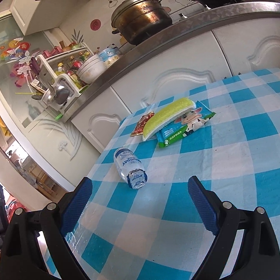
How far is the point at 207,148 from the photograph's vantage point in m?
0.182

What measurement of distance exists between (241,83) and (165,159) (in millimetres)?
283

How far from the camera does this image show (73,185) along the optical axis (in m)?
0.723

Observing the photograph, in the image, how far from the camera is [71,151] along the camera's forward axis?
2.533 ft

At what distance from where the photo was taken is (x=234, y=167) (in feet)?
0.432

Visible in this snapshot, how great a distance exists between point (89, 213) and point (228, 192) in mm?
238

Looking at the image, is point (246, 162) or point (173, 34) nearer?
point (246, 162)

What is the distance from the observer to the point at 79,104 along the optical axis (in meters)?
0.575

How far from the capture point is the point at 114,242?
143mm

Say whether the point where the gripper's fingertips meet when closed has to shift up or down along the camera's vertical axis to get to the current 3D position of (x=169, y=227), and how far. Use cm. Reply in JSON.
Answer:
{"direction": "down", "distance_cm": 6.1}

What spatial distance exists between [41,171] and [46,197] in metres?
0.533

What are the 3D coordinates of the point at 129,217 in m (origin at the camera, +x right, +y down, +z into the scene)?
(-0.016, 0.112, 0.168)

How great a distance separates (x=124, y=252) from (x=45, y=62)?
80.3 cm

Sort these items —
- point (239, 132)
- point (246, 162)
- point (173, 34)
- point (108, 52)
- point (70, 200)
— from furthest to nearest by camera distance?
point (108, 52)
point (173, 34)
point (239, 132)
point (246, 162)
point (70, 200)

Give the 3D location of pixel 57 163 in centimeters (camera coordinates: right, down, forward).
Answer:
(-49.4, 14.2, 68.1)

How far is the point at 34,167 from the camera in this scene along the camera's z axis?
70.90 inches

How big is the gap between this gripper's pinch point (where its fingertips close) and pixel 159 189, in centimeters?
6.6

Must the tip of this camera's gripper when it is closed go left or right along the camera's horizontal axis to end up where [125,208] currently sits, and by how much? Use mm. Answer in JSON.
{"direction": "left", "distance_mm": 24}

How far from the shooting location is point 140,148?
29.5cm

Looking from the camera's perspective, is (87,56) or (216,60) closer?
(216,60)

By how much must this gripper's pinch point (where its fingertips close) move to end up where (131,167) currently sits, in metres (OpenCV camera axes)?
(-0.015, 0.002, 0.065)

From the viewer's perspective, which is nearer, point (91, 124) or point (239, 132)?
point (239, 132)

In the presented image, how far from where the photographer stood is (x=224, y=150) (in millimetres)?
159

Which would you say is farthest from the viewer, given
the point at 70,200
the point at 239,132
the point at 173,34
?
the point at 173,34

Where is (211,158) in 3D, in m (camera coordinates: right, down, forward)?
(0.100, 0.025, 0.165)

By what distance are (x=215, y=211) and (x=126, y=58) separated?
431mm

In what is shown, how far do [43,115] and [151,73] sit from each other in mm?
693
